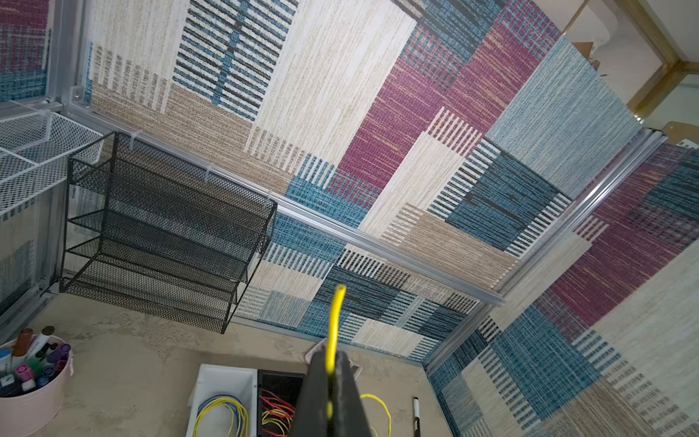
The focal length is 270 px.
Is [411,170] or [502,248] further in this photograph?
[502,248]

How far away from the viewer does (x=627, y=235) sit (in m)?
0.719

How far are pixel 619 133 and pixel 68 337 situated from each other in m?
1.337

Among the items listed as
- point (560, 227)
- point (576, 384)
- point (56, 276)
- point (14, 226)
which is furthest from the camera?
point (560, 227)

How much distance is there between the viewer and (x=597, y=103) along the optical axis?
2.158 feet

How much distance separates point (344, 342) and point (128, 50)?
0.922 metres

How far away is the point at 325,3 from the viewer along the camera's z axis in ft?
1.513

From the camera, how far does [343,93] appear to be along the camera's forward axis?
541 millimetres

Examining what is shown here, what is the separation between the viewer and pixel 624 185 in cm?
75.5

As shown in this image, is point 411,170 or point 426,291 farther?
point 426,291

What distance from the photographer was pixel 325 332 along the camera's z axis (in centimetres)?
89.9

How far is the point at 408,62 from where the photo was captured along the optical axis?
0.532m

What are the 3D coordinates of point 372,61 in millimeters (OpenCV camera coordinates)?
(41, -285, 519)

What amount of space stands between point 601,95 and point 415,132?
17.27 inches

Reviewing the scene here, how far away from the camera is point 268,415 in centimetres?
59.4

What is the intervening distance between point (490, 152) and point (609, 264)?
0.417m

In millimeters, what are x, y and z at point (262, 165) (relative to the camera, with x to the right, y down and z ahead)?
(-198, -111, 589)

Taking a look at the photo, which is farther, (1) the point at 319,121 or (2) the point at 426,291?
(2) the point at 426,291

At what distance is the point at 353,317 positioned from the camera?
89.8 cm

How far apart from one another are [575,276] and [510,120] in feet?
1.523

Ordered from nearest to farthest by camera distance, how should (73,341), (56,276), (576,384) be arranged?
1. (73,341)
2. (56,276)
3. (576,384)

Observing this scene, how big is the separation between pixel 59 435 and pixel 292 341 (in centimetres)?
49.5

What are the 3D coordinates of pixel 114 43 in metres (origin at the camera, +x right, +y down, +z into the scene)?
(-0.409, -0.285, 0.434)
